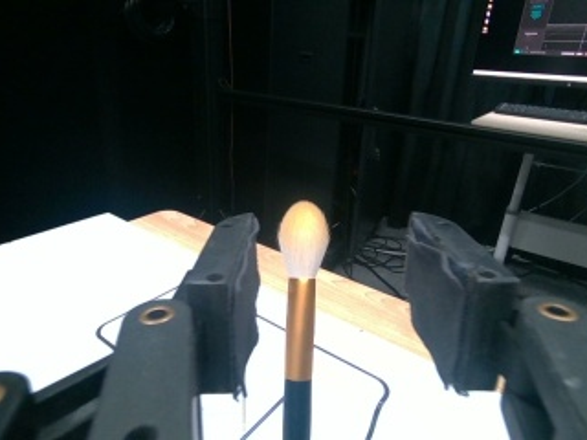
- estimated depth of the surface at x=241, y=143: 146.7 centimeters
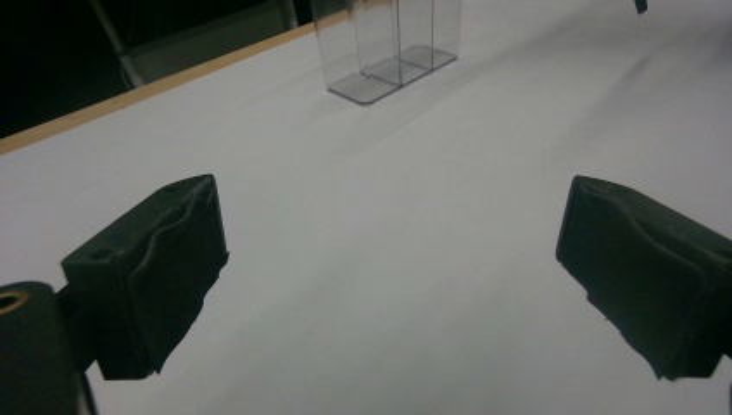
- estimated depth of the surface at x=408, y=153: 26.8 centimeters
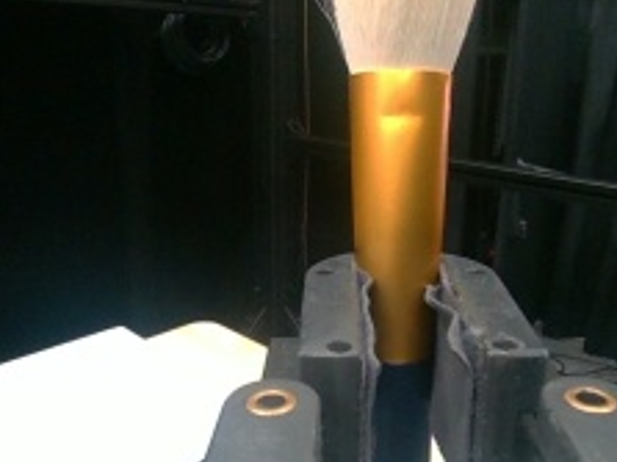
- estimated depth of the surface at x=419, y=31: 8.0 centimeters
